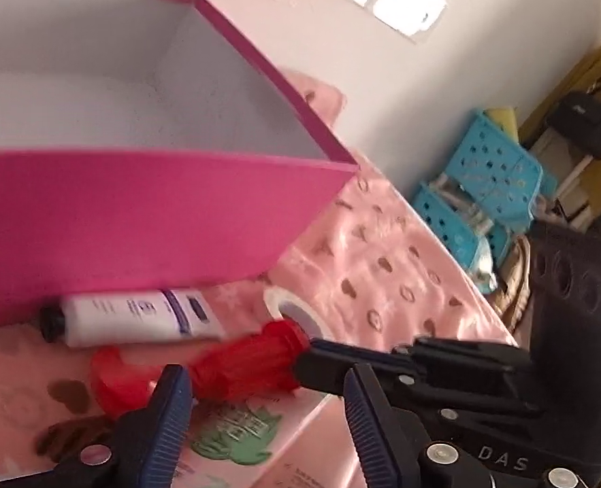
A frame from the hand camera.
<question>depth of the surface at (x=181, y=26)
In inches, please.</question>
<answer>13.2 inches</answer>
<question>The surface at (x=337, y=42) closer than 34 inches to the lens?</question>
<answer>yes</answer>
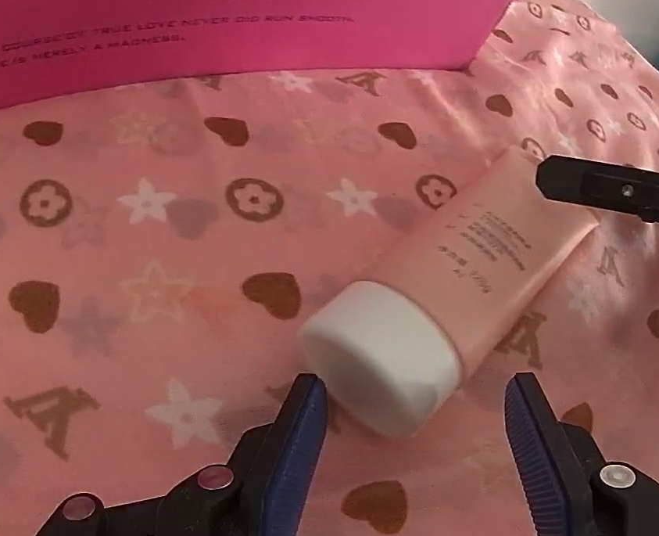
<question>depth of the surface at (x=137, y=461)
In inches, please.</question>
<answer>4.6 inches</answer>
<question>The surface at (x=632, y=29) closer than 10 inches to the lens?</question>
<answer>no</answer>
